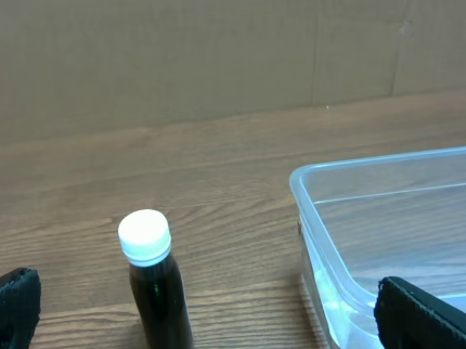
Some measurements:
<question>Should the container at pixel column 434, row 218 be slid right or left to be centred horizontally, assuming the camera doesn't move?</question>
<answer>left</answer>
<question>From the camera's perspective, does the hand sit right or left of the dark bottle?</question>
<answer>right</answer>
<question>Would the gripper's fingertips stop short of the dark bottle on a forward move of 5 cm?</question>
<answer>yes</answer>
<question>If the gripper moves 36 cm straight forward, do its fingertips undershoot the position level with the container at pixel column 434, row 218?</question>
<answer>no</answer>
